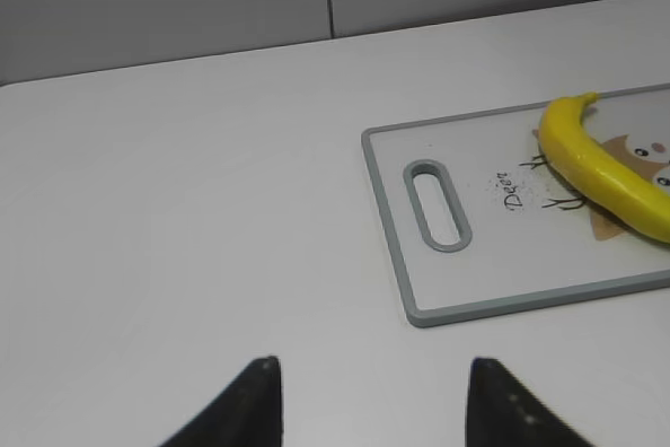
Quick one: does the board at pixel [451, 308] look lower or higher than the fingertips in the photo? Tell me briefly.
In the photo, the board at pixel [451, 308] appears higher than the fingertips.
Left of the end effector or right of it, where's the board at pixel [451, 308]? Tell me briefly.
Right.
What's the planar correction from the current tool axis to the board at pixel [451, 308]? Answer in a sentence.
Move 5.9 cm to the right and 10.5 cm down.
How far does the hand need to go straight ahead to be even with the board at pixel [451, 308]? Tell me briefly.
Looks like 25.7 cm.
